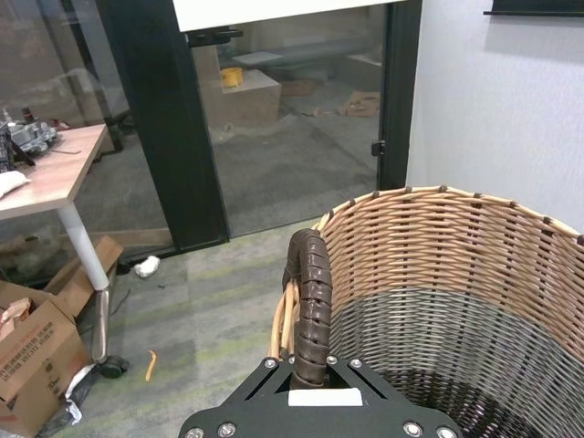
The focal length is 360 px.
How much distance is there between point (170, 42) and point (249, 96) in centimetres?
38.3

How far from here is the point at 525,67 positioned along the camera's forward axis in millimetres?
1176

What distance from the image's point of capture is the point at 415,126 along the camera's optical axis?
1.826 m

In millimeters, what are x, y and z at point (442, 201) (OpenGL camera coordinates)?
(146, 20, -339)

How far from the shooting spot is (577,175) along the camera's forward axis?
1.099 meters

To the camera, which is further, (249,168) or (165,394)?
(249,168)

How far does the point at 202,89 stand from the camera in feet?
4.972

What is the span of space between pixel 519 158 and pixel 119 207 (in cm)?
166.6

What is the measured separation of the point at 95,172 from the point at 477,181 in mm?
1641

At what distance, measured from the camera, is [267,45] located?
1.499 metres

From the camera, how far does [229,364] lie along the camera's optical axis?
1.281m

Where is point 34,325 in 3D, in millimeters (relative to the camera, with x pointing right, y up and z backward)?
(-777, -314, -1086)

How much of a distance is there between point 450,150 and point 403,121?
323mm

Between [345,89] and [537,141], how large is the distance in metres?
0.847

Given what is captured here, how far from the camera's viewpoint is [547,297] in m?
0.305

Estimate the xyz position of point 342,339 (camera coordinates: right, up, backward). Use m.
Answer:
(0.054, -0.116, -0.355)

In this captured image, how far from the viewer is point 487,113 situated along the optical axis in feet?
4.493

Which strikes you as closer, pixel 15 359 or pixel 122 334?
pixel 15 359

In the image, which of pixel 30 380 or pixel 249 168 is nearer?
pixel 30 380

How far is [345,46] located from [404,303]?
4.996 ft

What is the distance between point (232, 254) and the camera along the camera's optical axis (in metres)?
1.816
